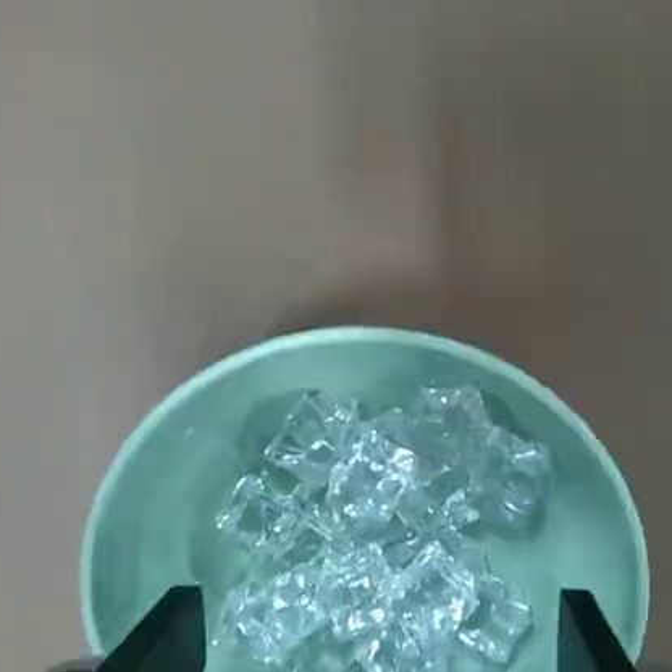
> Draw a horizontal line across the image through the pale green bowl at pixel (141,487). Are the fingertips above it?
No
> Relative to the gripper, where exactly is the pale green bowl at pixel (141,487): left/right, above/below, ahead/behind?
Left by 58 millimetres, up by 29 millimetres and back by 3 millimetres
